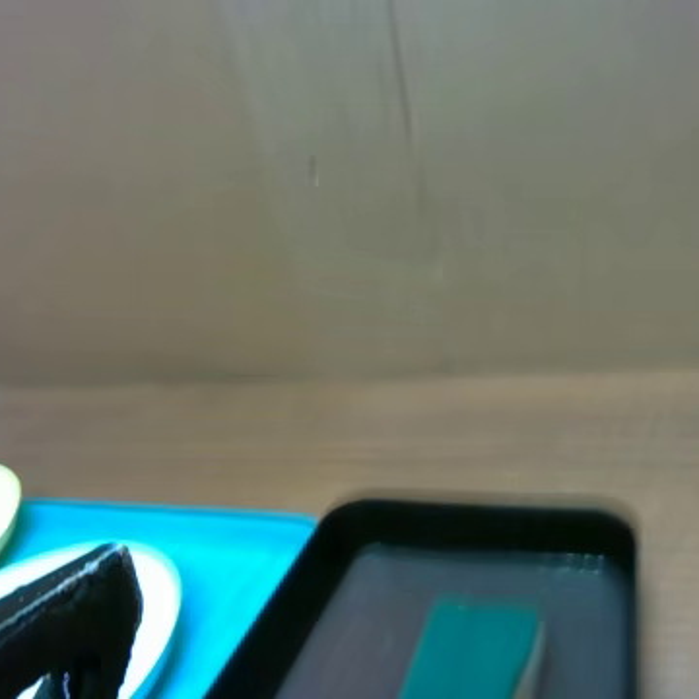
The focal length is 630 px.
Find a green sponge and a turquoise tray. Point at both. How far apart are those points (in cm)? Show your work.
Green sponge: pixel (478, 649), depth ≈ 28.7 cm
Turquoise tray: pixel (233, 546), depth ≈ 43.8 cm
Offset in the image plane ≈ 16.1 cm
Depth offset = 43.8 - 28.7 = 15.1 cm
Total distance = √(offset in the image plane² + depth offset²) = √(16.1² + 15.1²) = 22.1 cm
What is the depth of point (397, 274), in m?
0.637
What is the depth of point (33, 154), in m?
0.686
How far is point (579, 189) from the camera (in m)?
0.559
